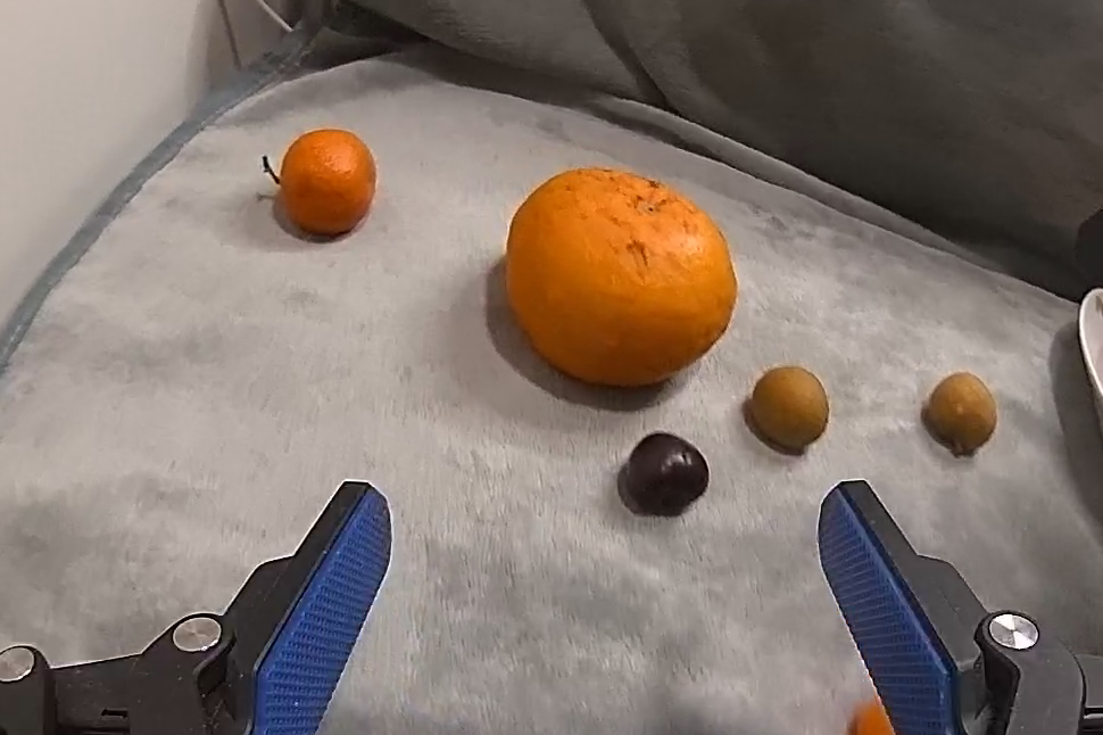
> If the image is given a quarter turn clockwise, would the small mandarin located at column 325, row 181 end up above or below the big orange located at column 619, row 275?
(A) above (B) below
A
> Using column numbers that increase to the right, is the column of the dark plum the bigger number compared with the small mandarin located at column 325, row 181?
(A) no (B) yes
B
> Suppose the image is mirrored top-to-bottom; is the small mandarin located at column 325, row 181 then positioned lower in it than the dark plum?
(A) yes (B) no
A
